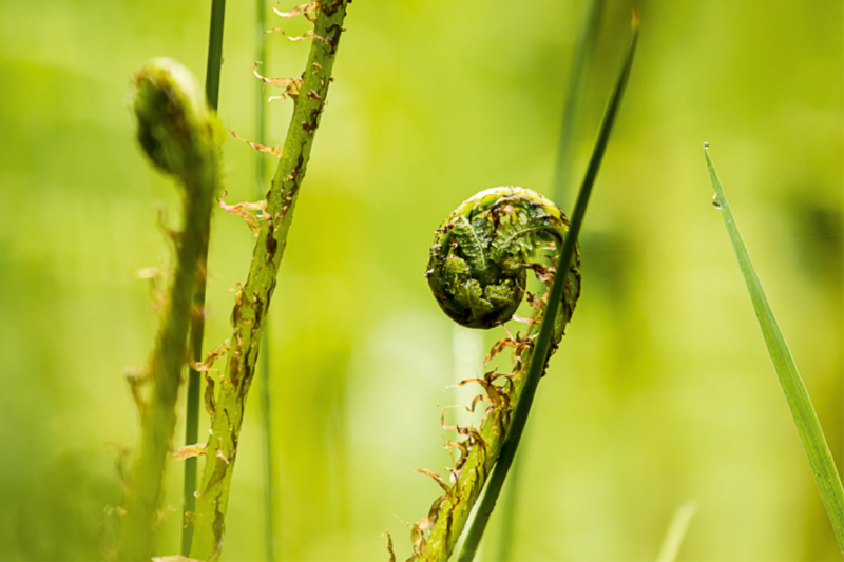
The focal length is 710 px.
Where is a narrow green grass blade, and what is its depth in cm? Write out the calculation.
Location: (547, 321)
Opposite edges: (466, 561), (635, 17)
Apparent size = √((635 - 466)² + (561 - 17)²) = 570 px
Actual size ≈ 11.5 cm
Distance = focal length × actual size / apparent size = 710 × 11.5 / 570 = 14.3 cm
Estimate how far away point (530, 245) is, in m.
0.166
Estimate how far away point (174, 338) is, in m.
0.110
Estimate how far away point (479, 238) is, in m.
0.165
